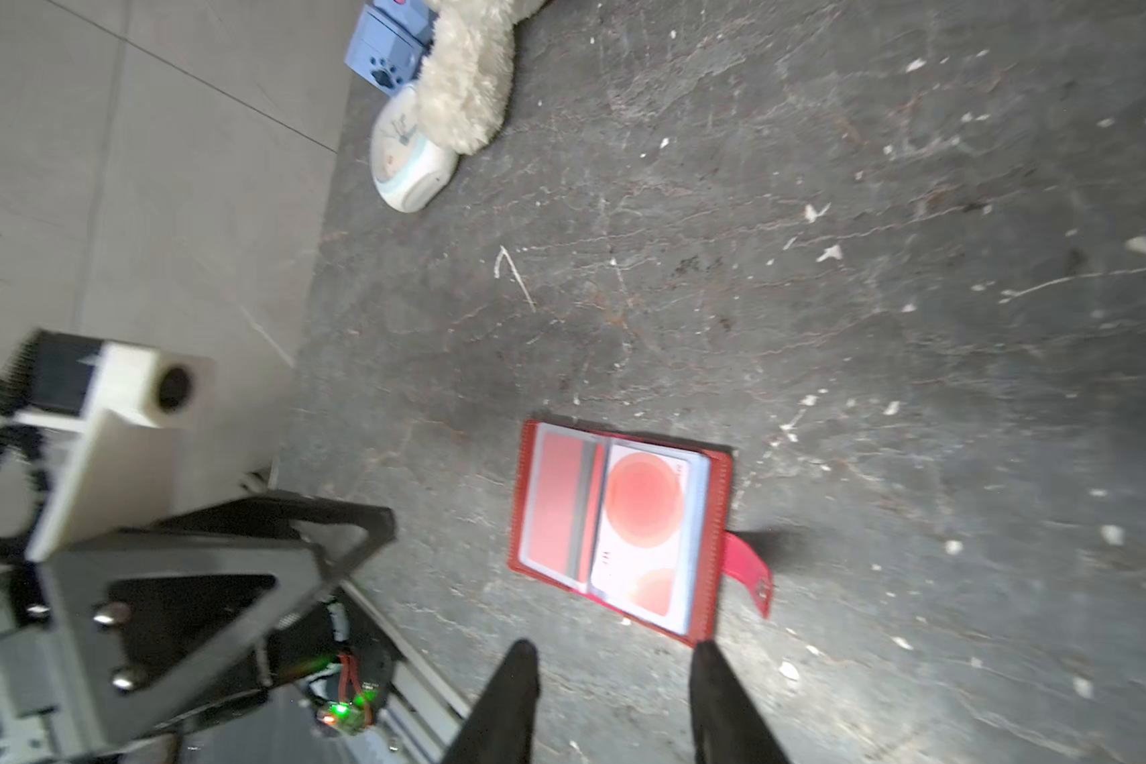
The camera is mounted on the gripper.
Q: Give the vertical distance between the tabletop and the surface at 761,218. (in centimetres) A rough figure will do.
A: 0 cm
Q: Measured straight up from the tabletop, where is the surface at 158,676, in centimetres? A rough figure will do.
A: 20 cm
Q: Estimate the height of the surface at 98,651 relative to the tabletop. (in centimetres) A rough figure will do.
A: 22 cm
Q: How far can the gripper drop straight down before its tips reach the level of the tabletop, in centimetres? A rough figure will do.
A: 17 cm
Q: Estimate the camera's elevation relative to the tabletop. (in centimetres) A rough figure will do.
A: 25 cm
